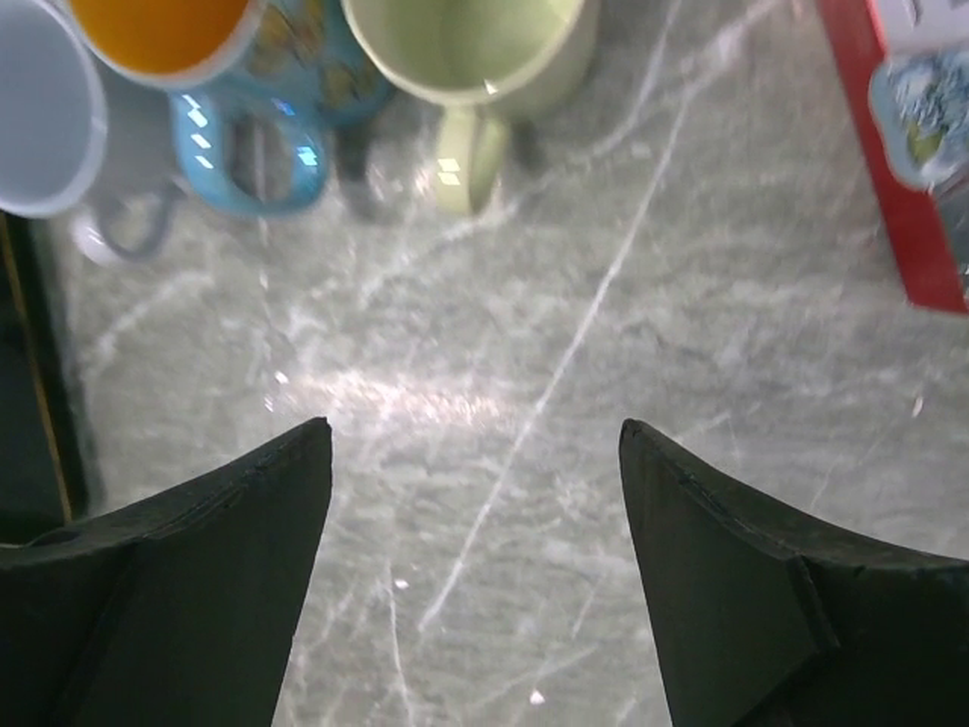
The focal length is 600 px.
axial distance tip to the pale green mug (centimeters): 20.5
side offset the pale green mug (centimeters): right by 0.4
